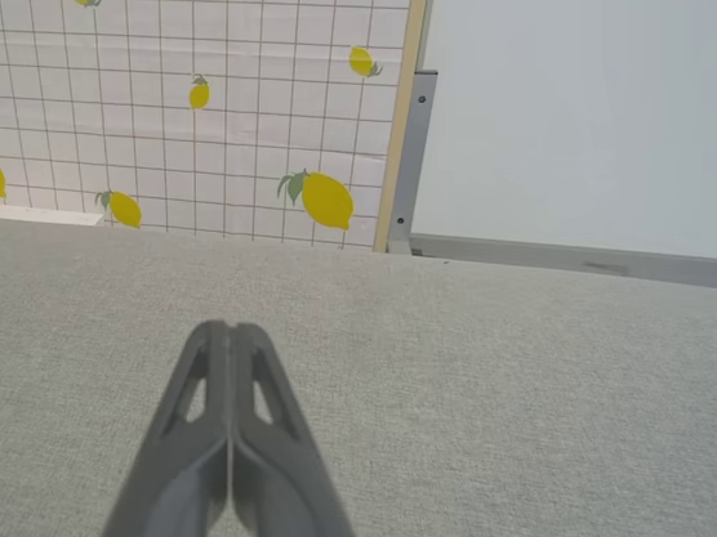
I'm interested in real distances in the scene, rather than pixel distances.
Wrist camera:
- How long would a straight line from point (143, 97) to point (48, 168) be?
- 21.4 centimetres
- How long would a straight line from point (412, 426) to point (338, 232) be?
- 71.3 centimetres
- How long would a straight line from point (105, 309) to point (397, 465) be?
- 19.8 centimetres
